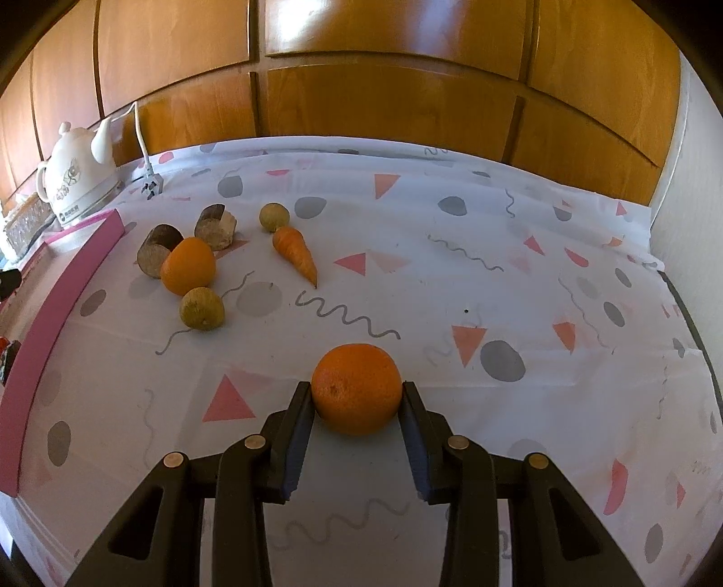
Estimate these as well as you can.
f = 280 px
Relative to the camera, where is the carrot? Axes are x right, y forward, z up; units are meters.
[-0.041, 0.184, 0.042]
